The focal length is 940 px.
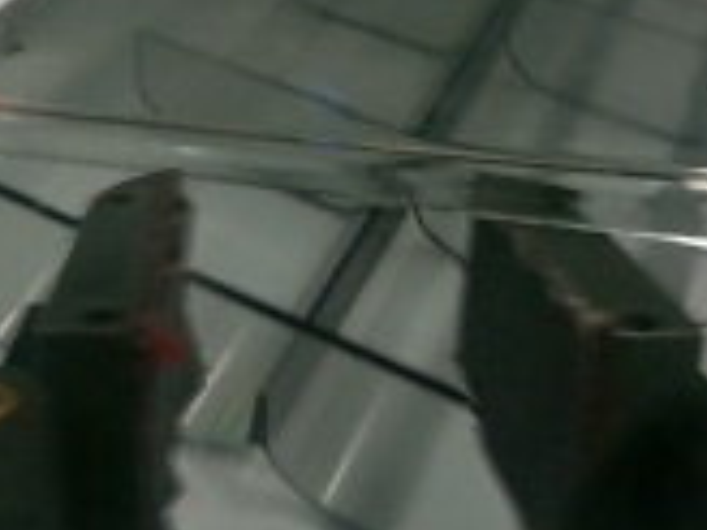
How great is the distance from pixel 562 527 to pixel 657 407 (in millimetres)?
13

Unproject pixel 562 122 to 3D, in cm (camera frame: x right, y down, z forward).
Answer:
(4.6, -3.2, 21.4)

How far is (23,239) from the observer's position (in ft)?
0.42

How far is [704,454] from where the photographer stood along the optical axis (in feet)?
0.24

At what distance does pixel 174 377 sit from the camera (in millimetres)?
82

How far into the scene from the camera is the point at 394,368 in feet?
0.33

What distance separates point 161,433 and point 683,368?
0.04m

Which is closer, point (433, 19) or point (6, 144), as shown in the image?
point (6, 144)

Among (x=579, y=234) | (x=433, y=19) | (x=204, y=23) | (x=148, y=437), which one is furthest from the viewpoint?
(x=433, y=19)

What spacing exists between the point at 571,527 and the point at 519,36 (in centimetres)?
16.6

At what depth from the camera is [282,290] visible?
17.7cm

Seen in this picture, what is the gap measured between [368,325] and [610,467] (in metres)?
0.09

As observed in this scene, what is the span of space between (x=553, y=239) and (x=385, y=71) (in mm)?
133

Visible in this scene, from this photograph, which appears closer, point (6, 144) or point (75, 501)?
point (75, 501)

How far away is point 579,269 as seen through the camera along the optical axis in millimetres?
88

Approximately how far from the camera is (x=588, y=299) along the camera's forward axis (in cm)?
8.2

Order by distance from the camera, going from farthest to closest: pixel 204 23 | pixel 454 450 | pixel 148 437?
1. pixel 204 23
2. pixel 454 450
3. pixel 148 437

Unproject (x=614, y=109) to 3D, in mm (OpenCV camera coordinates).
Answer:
(58, -36, 220)

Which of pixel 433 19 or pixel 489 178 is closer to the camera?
pixel 489 178

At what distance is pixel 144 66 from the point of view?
182 millimetres

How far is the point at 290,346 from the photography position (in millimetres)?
121

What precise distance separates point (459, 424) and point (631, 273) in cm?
3.4

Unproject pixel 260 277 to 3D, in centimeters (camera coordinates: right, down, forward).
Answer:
(-1.8, 0.2, 17.7)
